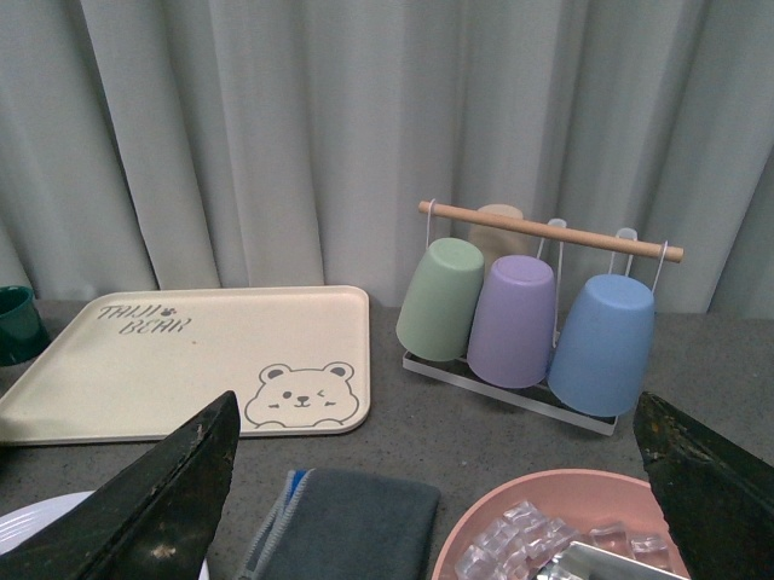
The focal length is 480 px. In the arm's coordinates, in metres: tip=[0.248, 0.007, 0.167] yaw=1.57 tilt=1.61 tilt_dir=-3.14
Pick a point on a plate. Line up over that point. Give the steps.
Plate: at (21, 517)
Where the gripper would land: below the picture
Gap right in the picture ≈ -0.287 m
Gap up in the picture ≈ 0.156 m
Picture right, in the arm's axes = (cos(yaw), sin(yaw)) = (cos(1.57), sin(1.57)) = (0.001, 1.000)
Picture up, in the arm's axes = (-sin(yaw), cos(yaw)) = (-1.000, 0.001)
Move = gap right × picture right + gap up × picture up = -0.287 × (0.001, 1.000) + 0.156 × (-1.000, 0.001) = (-0.156, -0.287) m
New position = tip + move = (0.248, 0.007) + (-0.156, -0.287) = (0.092, -0.280) m
Distance to move = √((-0.156)² + (-0.287)²) = 0.327 m
Lined up to begin with (within 0.02 m)? 0.327 ≥ 0.02, so no
